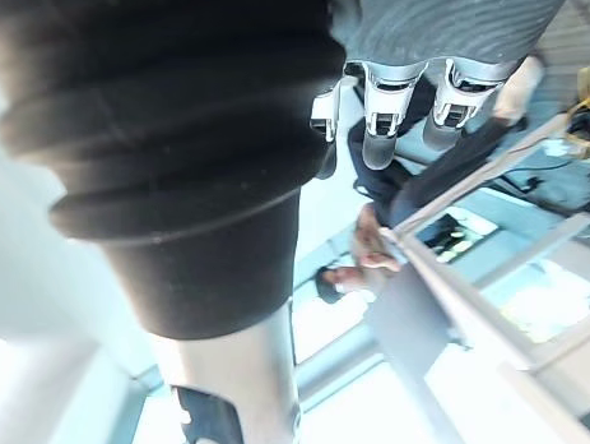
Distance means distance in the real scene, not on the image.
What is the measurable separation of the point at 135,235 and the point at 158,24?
29 millimetres

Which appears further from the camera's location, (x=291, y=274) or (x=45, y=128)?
(x=291, y=274)

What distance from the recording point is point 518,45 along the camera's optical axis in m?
0.10

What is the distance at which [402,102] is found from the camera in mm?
147

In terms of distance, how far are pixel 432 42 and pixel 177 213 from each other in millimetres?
72

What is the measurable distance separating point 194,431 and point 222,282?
4.0 cm

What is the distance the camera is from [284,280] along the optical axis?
0.07 meters

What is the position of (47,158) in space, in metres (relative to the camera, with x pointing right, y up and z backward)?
(-0.036, 0.009, -0.055)

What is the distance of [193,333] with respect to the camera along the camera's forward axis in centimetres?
6.9

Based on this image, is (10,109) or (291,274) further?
(291,274)

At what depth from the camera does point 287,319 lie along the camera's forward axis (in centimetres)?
7.7

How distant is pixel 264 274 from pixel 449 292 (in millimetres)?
823

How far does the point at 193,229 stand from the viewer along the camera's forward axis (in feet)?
0.19

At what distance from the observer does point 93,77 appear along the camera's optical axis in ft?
0.17

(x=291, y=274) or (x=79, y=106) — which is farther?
(x=291, y=274)

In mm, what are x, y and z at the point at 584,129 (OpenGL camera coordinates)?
(778, 246, -1076)

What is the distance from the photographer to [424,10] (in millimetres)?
82

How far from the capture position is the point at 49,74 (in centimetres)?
5.1

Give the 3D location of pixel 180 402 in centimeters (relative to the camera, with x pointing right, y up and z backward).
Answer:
(-2.4, -3.8, -7.7)
